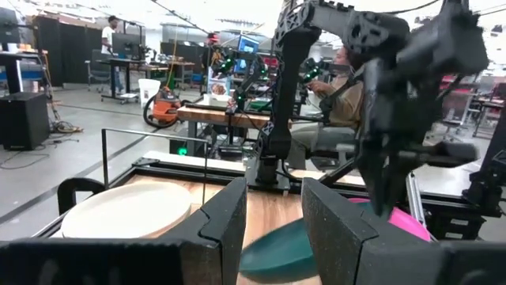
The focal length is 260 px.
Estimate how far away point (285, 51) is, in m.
0.575
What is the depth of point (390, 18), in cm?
34.0
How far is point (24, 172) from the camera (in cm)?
232.4
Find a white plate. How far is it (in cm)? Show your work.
Position in the image: (137, 209)
Opposite edges: (68, 213), (190, 208)
Size in the image = √((190 − 68)² + (213 − 208)²) = 122 px
True size ≈ 18.1 cm
Distance = focal length × true size ÷ size in the image = 260 × 18.1 ÷ 122 = 38.6 cm
